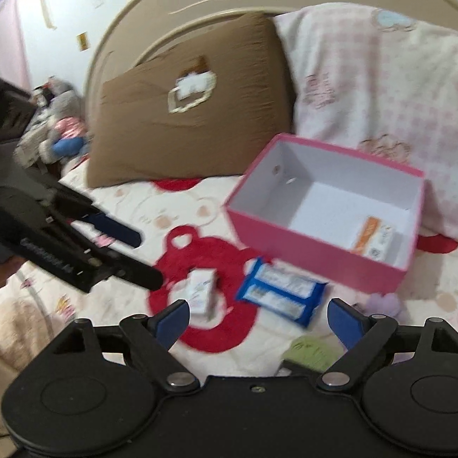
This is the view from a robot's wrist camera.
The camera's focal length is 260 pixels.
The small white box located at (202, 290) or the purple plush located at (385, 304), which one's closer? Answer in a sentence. Comparing how far the purple plush located at (385, 304) and the small white box located at (202, 290) are from the camera, the nearer is the purple plush.
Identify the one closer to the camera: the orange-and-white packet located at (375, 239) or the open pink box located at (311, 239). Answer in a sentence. For the orange-and-white packet located at (375, 239) versus the open pink box located at (311, 239), closer to the camera is the open pink box.
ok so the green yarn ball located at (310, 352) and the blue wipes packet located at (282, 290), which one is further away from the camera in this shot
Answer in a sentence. Of the green yarn ball located at (310, 352) and the blue wipes packet located at (282, 290), the more distant from the viewpoint is the blue wipes packet.
